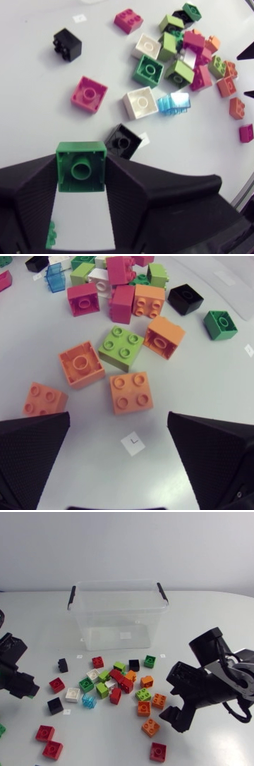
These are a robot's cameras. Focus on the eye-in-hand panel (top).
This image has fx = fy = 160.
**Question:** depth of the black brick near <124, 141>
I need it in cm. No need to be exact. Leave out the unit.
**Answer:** 18

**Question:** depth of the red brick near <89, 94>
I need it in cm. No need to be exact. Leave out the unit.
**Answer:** 17

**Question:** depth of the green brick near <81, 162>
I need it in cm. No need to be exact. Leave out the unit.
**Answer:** 9

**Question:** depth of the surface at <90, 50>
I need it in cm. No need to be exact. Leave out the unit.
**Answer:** 20

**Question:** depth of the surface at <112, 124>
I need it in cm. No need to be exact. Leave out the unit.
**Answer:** 20

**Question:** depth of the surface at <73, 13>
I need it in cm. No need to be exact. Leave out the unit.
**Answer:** 19

